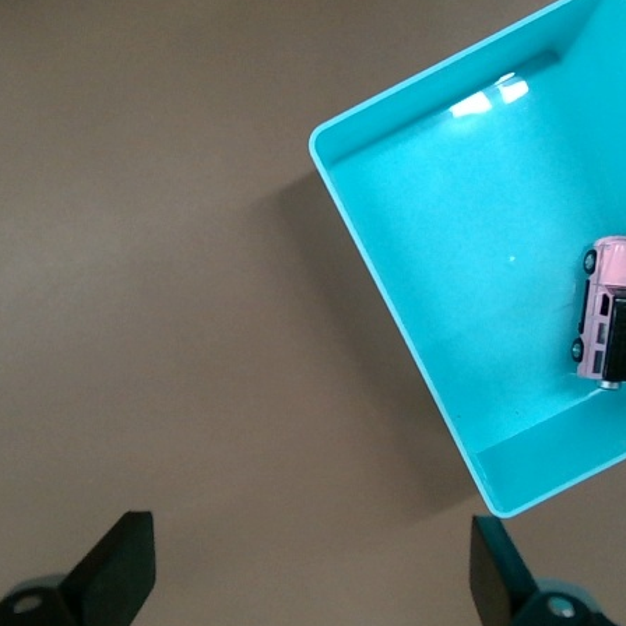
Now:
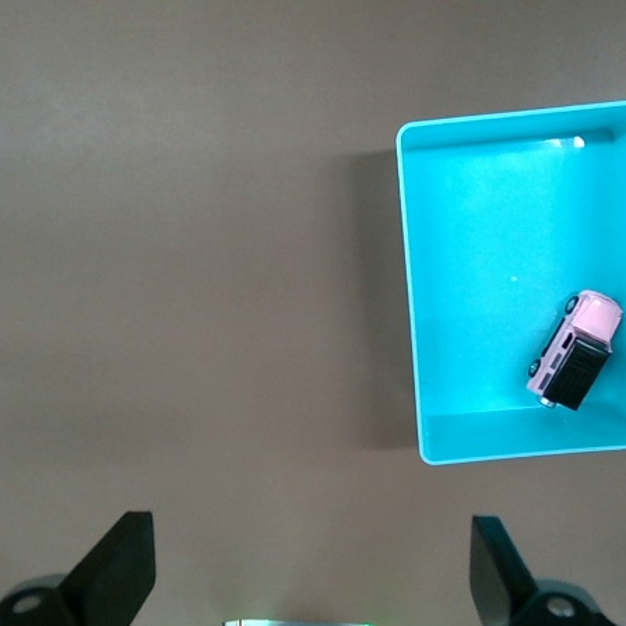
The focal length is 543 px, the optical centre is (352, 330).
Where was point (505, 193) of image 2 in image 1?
[461, 167]
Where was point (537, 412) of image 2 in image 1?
[601, 400]
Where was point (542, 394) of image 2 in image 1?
[602, 378]
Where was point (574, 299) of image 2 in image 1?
[592, 254]
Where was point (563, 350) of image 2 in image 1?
[604, 317]
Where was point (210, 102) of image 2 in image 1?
[89, 199]
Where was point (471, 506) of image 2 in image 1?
[569, 536]
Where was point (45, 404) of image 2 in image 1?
hidden
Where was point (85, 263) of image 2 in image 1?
[21, 433]
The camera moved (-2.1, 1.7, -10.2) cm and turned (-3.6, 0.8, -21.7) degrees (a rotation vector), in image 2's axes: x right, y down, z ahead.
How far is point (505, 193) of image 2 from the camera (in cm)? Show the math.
Match in image 1: (461, 167)
Lens distortion: small
Corrected for the turn = (461, 167) rotated by (3.6, -0.8, 21.7) degrees = (515, 182)
Parallax in y = 182 − 193 = -11 px
Pixels from centre = 182 − 330 = -148 px
Depth = (focal length × move down − pixels from centre × move ahead) ÷ parallax = (543 × 1.7 − (-148) × (-10.2)) ÷ (-11) = (923.1 − 1509.6) ÷ (-11) = -586.5 ÷ (-11) = 53.3 cm
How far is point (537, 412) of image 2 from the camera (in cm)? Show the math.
Match in image 1: (601, 400)
Lens distortion: small
Corrected for the turn = (601, 400) rotated by (3.6, -0.8, 21.7) degrees = (553, 450)
Parallax in y = 450 − 412 = 38 px
Pixels from centre = 450 − 330 = 120 px
Depth = (focal length × move down − pixels from centre × move ahead) ÷ parallax = (543 × 1.7 − 120 × (-10.2)) ÷ 38 = (923.1 − (-1224)) ÷ 38 = 2147.1 ÷ 38 = 56.5 cm
